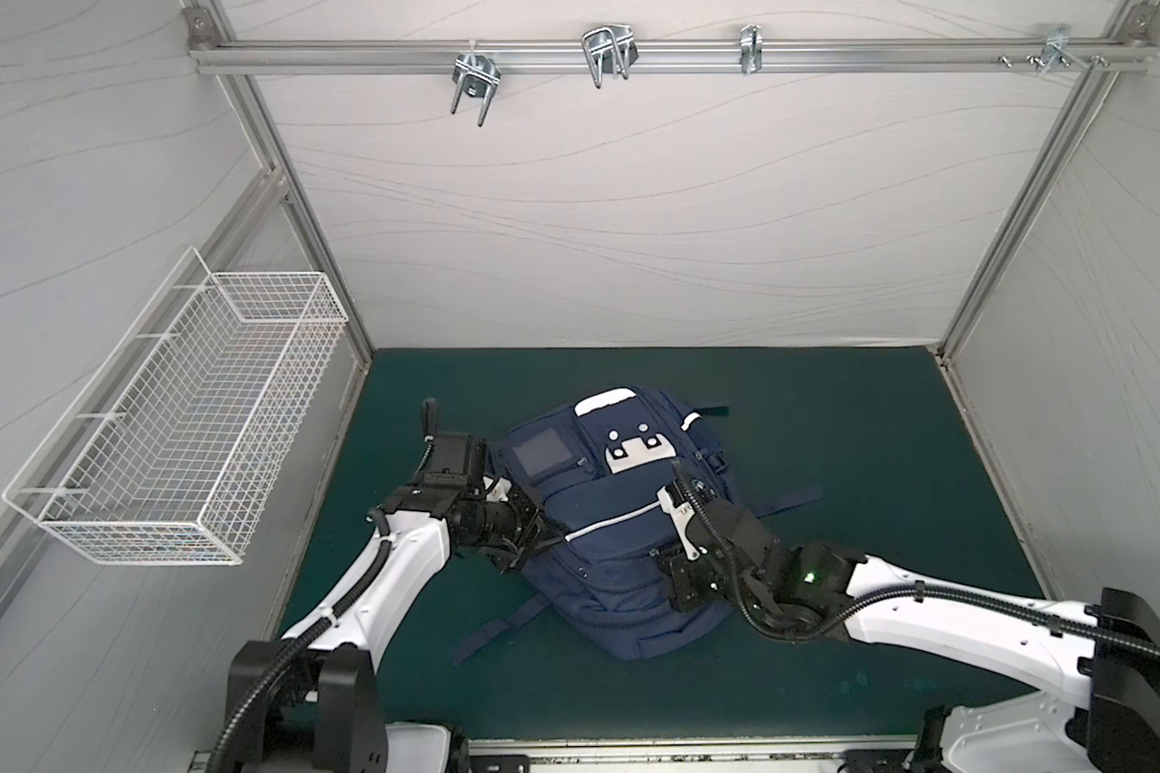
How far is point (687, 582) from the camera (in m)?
0.699
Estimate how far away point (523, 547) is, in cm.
76.0
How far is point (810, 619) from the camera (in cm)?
55.4
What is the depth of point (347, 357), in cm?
123.4
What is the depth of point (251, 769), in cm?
42.6
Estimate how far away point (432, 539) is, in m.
0.584
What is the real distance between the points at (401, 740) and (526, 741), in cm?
28.8
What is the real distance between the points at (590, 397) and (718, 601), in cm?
49.4
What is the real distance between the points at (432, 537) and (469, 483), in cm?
12.6
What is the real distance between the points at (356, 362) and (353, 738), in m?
0.972
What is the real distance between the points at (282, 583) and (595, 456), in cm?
53.9
